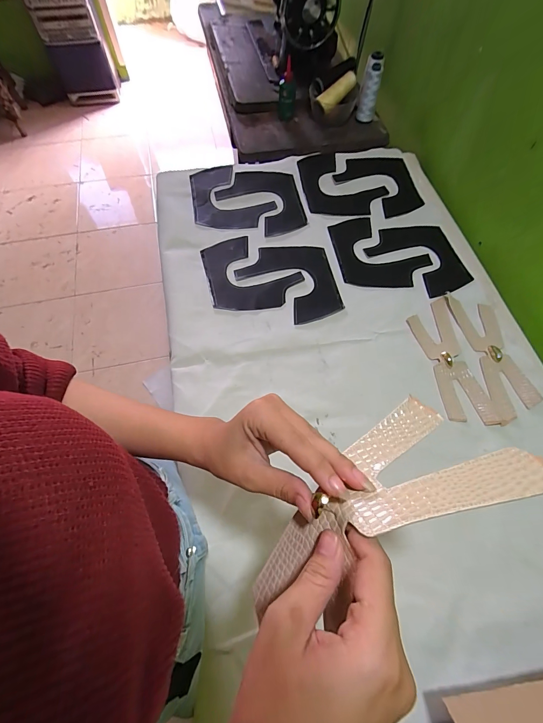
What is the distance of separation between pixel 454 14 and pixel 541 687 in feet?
3.396

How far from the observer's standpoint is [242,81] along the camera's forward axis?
86.5 cm

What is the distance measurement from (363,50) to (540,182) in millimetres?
684

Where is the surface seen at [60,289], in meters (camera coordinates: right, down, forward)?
(-0.968, -0.333, 1.467)

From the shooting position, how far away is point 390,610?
0.480 ft

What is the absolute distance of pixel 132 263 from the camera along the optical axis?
4.954ft

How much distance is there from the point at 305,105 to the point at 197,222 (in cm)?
45.4

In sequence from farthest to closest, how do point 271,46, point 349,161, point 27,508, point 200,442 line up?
point 271,46
point 349,161
point 200,442
point 27,508

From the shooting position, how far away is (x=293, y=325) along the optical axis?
1.857 ft

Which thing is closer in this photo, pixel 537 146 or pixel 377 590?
pixel 377 590

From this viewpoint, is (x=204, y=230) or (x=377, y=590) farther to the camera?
(x=204, y=230)

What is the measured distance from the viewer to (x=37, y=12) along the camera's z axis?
1627mm

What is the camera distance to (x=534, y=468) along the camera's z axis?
0.594ft

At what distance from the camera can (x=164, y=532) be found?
0.242m

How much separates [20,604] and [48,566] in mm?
15

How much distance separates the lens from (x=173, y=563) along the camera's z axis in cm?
24.8

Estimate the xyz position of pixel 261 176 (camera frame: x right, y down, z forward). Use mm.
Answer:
(-23, -420, 723)

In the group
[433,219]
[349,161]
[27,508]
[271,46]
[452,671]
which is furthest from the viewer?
[271,46]

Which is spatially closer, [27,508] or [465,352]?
[27,508]

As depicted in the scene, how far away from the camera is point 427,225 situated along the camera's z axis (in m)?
0.655

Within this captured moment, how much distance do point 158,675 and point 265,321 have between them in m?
0.465

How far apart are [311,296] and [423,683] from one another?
54.4 cm

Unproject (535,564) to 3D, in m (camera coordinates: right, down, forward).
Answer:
(0.338, 0.260, 0.409)
